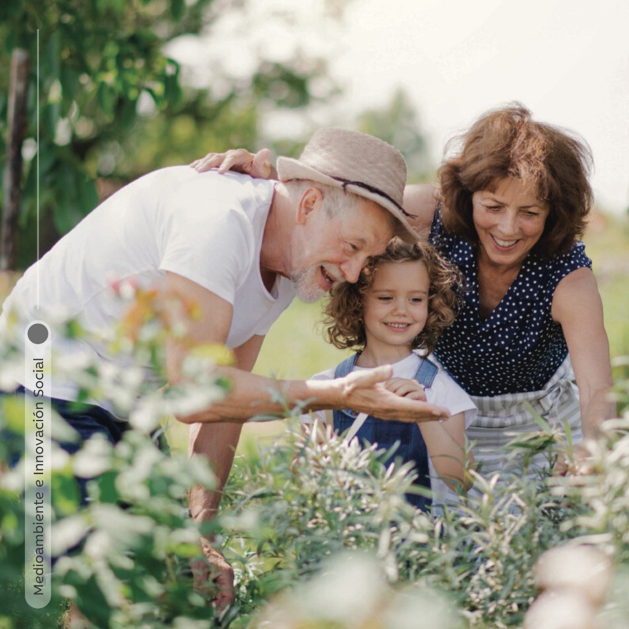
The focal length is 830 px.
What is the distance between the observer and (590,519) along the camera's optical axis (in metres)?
1.33

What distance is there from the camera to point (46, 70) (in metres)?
4.29

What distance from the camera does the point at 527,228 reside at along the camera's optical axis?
2.73m

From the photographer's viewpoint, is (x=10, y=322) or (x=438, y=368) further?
(x=438, y=368)

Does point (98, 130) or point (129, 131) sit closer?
point (129, 131)

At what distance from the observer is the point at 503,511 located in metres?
1.53

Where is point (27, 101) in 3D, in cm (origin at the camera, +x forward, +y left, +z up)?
(613, 213, 158)

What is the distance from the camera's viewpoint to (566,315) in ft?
9.06

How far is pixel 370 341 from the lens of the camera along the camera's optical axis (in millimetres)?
3020

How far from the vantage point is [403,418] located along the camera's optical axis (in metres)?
2.03

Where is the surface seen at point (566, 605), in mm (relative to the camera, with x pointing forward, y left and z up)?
(1125, -343, -396)

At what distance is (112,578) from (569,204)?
83.3 inches

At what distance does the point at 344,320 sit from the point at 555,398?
2.86ft

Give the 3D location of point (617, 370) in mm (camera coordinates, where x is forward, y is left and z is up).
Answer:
(5355, -1962, -364)

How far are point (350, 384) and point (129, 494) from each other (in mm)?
833

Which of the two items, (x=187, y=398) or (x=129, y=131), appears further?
(x=129, y=131)

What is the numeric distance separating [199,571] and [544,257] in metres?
1.75

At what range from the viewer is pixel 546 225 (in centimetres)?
285

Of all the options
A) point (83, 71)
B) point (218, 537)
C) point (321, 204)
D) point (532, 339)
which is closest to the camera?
point (218, 537)

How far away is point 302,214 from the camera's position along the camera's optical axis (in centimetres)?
243

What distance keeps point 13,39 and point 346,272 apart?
2757 mm

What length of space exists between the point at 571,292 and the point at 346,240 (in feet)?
2.79

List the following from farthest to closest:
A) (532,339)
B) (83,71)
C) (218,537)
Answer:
(83,71) > (532,339) > (218,537)
